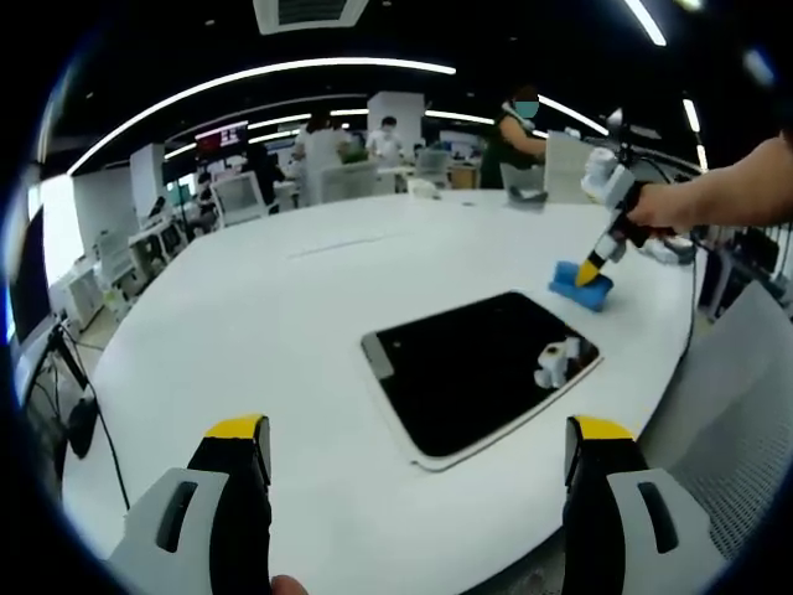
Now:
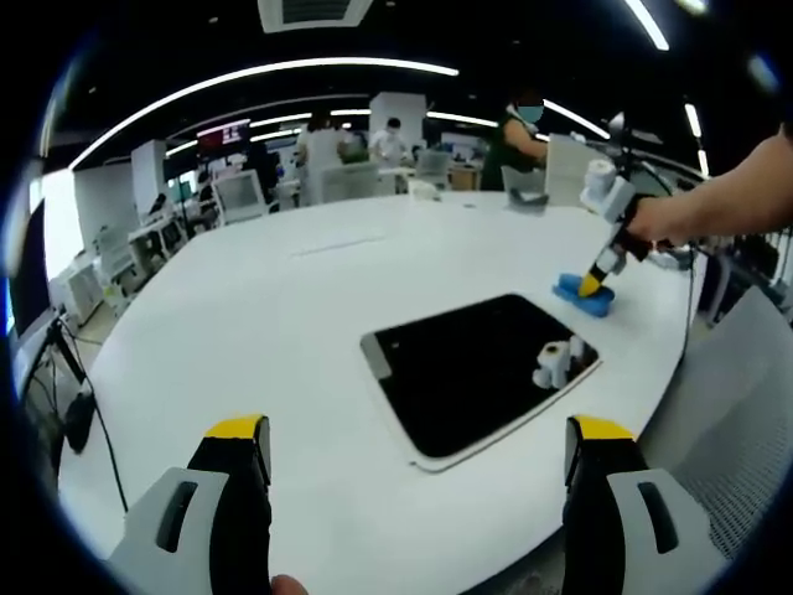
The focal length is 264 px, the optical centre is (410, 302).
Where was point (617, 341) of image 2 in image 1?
[617, 338]
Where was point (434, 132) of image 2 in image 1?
[432, 130]
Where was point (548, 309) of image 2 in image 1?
[548, 306]
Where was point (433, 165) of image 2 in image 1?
[432, 164]
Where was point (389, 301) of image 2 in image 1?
[389, 301]
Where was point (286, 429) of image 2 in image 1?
[286, 429]
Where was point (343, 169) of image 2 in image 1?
[343, 169]
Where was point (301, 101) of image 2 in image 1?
[299, 101]
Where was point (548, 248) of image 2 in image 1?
[548, 245]
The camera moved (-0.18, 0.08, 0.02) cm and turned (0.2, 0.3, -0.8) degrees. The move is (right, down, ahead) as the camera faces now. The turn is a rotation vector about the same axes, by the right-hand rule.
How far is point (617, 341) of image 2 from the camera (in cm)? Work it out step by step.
Match in image 1: (617, 338)
Lens distortion: too large to triangulate
Estimated depth ≈ 26.0 cm
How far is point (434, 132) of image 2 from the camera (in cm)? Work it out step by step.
Match in image 1: (432, 130)
Lens distortion: too large to triangulate
Estimated depth ≈ 365.7 cm
